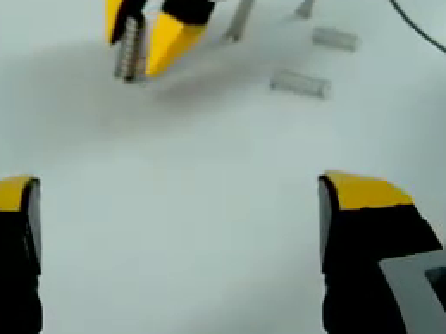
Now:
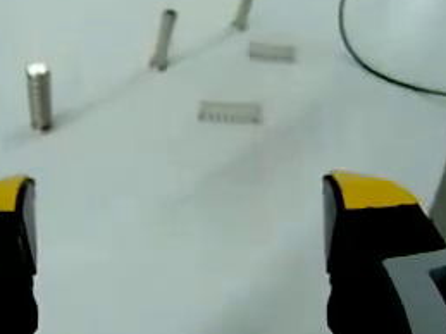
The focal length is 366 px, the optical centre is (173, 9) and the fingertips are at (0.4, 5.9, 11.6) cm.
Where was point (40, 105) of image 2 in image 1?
[131, 53]
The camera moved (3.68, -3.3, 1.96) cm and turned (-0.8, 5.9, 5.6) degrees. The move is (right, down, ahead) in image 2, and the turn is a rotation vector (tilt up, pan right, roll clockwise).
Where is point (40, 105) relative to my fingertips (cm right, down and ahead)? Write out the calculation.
Same point in image 1: (131, 53)
Lens distortion: too large to triangulate
Depth ≈ 22.4 cm
Right of the camera ≈ -8.8 cm
Down from the camera ≈ 6.3 cm
Offset = (right, down, depth) - fingertips = (-8.8, 6.3, 22.4) - (0.4, 5.9, 11.6) = (-9.2, 0.4, 10.8) cm
Between the fingers? no
